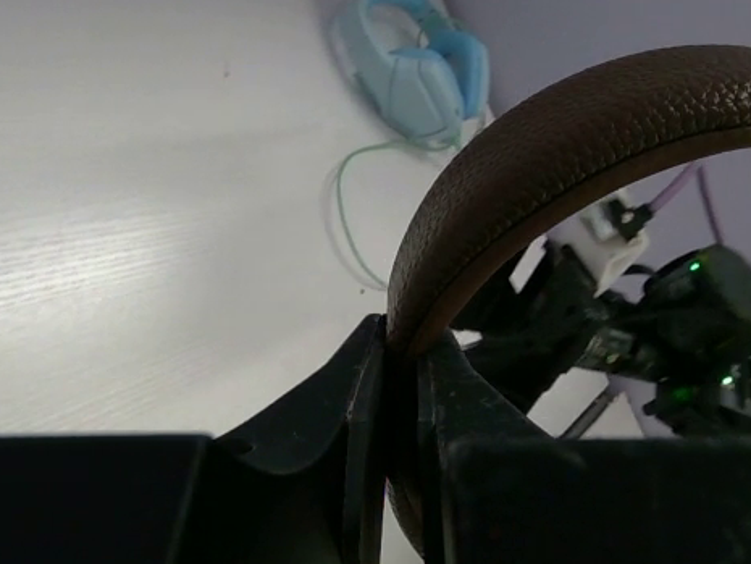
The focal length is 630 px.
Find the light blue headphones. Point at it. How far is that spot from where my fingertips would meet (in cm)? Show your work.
Where the fingertips would meet: at (404, 326), depth ~ 14.9 cm
Light blue headphones: at (427, 88), depth ~ 69.8 cm
Ahead = object depth - fingertip depth = 69.8 - 14.9 = 54.9 cm
Right of the fingertips ~ 0.3 cm
Down from the fingertips ~ -20.4 cm
Straight-line distance = sqrt(ahead**2 + right**2 + down**2) = sqrt(54.9**2 + 0.3**2 + (-20.4)**2) = 58.6 cm
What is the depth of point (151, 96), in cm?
52.8
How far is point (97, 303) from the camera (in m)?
0.44
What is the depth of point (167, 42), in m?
0.56
